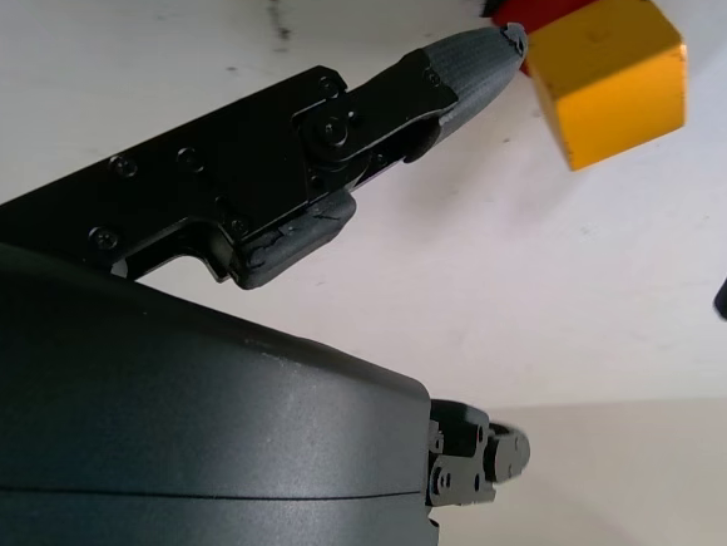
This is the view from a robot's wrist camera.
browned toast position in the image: not found
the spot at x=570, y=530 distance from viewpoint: 27.3 inches
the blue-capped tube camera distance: can't see any blue-capped tube
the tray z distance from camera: not visible
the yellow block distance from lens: 7.1 inches
